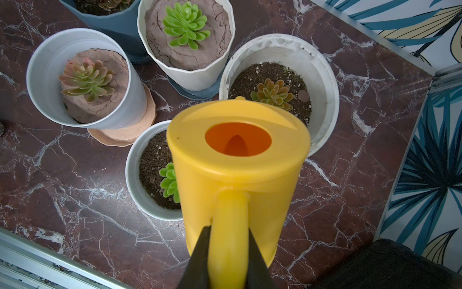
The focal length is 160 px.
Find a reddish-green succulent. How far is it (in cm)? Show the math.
Location: (273, 94)
Endpoints: (256, 87), (293, 97)
Apparent size = √((293 − 256)² + (97 − 87)²) = 38 px
Physical size ≈ 5.7 cm
Distance = focal length × physical size ÷ apparent size = 160 × 5.7 ÷ 38 = 24.0 cm
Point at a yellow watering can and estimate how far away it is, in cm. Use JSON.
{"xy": [237, 162], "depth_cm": 7.9}
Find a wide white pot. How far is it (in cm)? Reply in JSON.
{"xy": [322, 82], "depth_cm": 23.7}
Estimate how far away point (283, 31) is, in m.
0.377
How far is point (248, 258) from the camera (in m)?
0.060
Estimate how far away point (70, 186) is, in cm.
32.3
